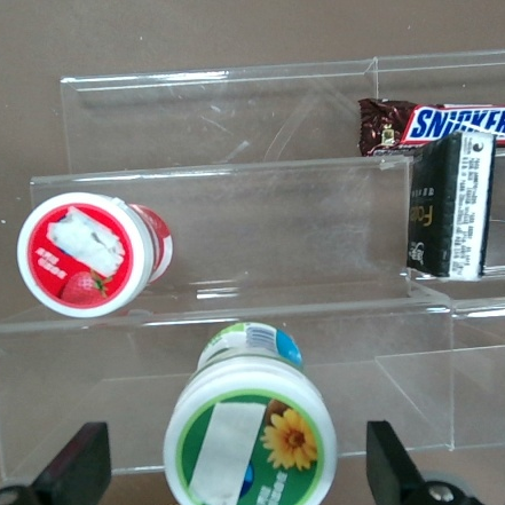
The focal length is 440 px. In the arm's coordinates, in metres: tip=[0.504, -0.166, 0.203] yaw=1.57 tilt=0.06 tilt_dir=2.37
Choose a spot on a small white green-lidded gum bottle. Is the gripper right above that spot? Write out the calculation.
Small white green-lidded gum bottle: pixel (250, 457)
Where the gripper would land: (239, 427)
Gap right in the picture ~ 0.003 m
Gap up in the picture ~ -0.001 m
Picture right, in the arm's axes = (cos(yaw), sin(yaw)) = (cos(1.57), sin(1.57)) = (0.001, 1.000)
Picture up, in the arm's axes = (-sin(yaw), cos(yaw)) = (-1.000, 0.001)
Move = gap right * picture right + gap up * picture up = 0.003 * (0.001, 1.000) + (-0.001) * (-1.000, 0.001) = (0.001, 0.003) m
Target = tip + move = (0.504, -0.166) + (0.001, 0.003) = (0.505, -0.163) m
Distance to move = sqrt(0.001**2 + 0.003**2) = 0.003 m
Lined up (within 0.02 m)? 0.003 < 0.02, so yes
